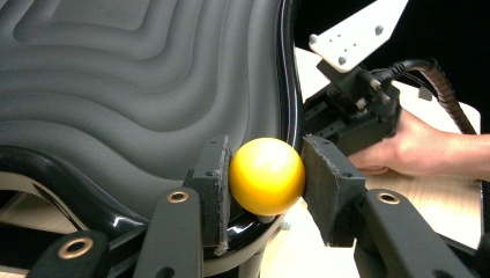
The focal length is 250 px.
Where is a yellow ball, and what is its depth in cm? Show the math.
Pixel: (266, 176)
Edges: (266, 138), (266, 214)
Size in pixels = 214 − 138 = 76 px
True size ≈ 2.8 cm
Distance from the camera = focal length × true size / size in pixels = 250 × 2.8 / 76 = 9.2 cm
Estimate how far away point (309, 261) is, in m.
0.211
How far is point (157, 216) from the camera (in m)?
0.061
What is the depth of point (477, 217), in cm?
26.1
